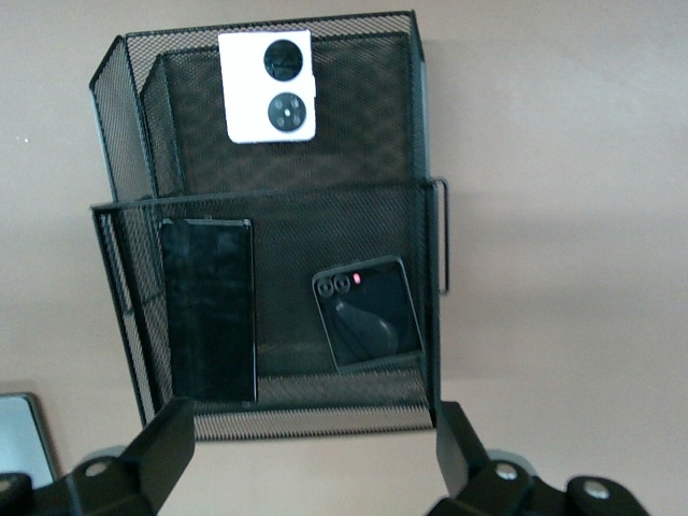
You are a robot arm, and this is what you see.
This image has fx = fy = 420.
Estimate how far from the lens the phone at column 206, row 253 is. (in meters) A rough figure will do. Estimated at 0.31 meters.
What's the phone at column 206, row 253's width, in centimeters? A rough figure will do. 7 centimeters
